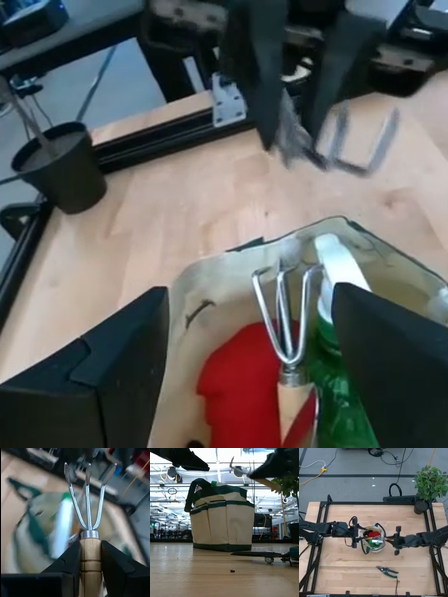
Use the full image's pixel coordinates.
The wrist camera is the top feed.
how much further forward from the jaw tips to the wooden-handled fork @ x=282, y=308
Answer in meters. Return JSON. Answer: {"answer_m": 0.109}
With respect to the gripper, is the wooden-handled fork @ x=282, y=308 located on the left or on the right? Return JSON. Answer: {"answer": "right"}
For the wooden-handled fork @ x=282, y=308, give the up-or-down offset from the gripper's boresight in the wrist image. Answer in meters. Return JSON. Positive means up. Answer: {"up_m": -0.069}
